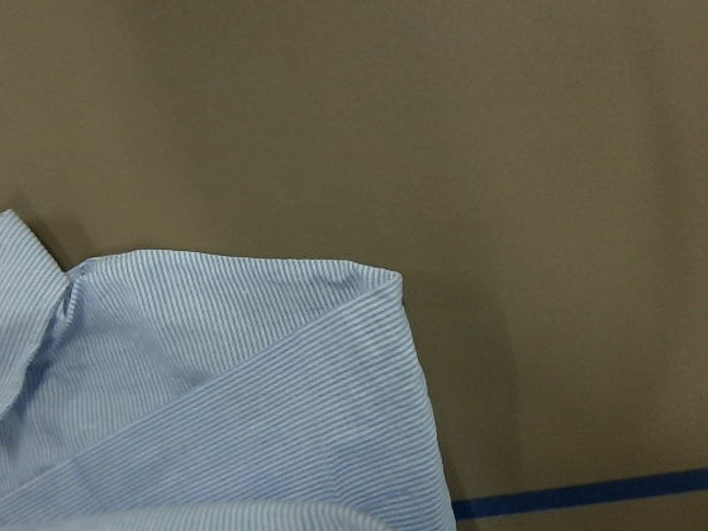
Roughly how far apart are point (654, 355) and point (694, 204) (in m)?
0.064

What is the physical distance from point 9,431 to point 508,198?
0.922 feet

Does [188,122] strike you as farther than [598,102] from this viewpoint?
Yes

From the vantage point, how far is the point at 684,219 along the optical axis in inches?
9.45

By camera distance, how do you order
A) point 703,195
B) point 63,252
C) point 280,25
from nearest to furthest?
point 703,195 → point 280,25 → point 63,252

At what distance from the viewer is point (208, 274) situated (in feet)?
0.890

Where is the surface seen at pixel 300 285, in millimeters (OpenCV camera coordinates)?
(-24, 9, 259)

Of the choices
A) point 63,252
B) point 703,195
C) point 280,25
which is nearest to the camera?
point 703,195

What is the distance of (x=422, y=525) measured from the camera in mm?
262

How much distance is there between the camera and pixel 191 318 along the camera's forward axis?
277mm

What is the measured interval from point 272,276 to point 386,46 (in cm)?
11.2

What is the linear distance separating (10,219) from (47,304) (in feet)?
0.153

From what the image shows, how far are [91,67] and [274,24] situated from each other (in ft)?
0.307

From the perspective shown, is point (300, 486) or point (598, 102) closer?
point (598, 102)

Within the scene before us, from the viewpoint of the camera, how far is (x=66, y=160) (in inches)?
11.35

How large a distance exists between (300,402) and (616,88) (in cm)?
18.9

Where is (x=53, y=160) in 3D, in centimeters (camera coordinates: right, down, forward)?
(-15.0, -5.3, 29.0)

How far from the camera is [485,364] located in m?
0.262

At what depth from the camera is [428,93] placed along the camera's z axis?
0.827 feet

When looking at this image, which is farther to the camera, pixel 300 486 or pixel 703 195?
pixel 300 486

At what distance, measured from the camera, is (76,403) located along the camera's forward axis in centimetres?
29.3

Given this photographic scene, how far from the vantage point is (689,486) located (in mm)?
252

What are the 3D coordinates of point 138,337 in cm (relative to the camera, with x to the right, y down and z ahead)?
(-10.6, 3.5, 28.5)
